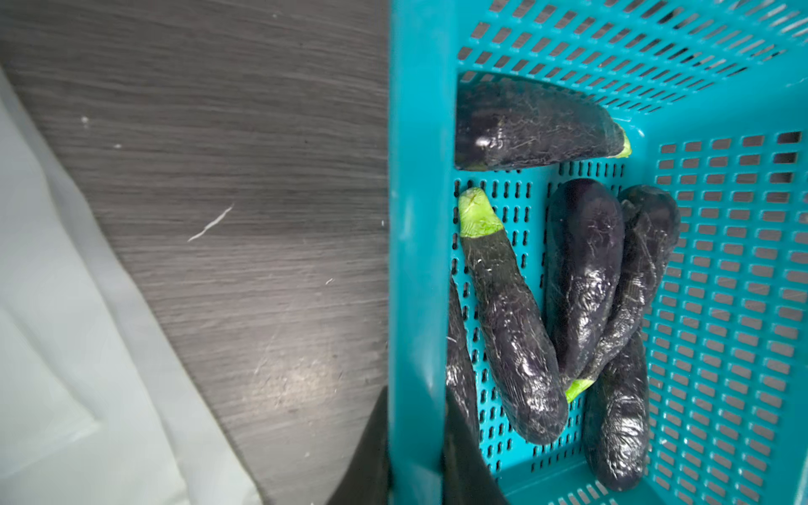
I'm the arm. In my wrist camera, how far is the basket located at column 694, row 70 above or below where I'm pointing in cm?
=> up by 9.6 cm
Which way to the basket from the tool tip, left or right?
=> right
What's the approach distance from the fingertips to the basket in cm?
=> 10.1 cm
